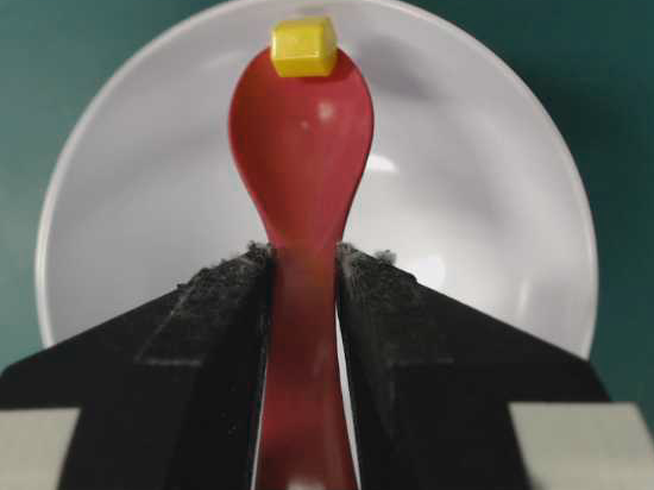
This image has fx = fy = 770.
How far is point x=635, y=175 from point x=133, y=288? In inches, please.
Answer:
6.6 in
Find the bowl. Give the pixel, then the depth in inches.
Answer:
x=478, y=182, 9.0 in
